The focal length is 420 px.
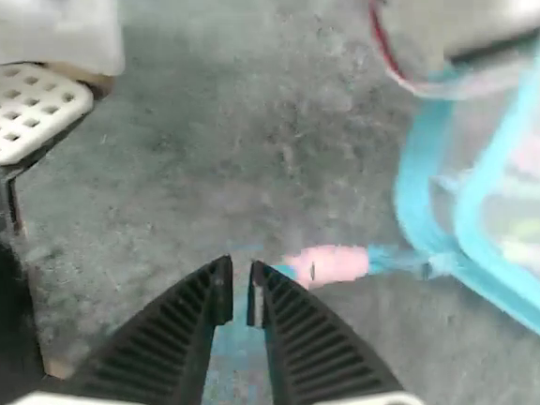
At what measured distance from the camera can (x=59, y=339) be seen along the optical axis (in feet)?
0.73

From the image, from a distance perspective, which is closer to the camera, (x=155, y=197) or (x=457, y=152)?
(x=155, y=197)

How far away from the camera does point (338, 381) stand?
0.09 m

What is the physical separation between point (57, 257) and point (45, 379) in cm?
6.4

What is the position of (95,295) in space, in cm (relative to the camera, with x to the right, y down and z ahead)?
(-9.3, 5.0, 22.5)

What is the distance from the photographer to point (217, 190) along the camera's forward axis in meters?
0.24

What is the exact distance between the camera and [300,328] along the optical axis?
0.332ft

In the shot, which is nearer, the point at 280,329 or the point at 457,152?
the point at 280,329

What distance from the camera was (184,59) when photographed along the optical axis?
0.23 m

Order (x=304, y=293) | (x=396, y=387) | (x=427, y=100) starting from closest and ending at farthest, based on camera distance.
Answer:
(x=396, y=387) < (x=304, y=293) < (x=427, y=100)

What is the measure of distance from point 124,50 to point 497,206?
24.3 cm

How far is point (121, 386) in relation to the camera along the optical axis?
0.264ft

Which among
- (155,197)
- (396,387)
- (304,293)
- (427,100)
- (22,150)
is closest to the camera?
(396,387)

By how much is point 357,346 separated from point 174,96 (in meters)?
0.17

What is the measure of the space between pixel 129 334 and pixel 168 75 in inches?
6.49

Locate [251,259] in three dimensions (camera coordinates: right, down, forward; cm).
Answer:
(-1.0, 3.2, 24.3)

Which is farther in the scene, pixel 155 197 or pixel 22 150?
pixel 155 197

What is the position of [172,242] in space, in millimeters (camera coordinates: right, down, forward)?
(-54, 22, 232)

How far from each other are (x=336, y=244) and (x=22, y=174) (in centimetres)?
17.4

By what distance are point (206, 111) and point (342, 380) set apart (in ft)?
0.58

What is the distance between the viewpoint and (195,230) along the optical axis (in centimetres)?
23.4

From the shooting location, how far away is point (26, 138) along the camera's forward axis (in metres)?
0.20

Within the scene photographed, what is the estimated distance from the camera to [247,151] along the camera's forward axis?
23.8 cm
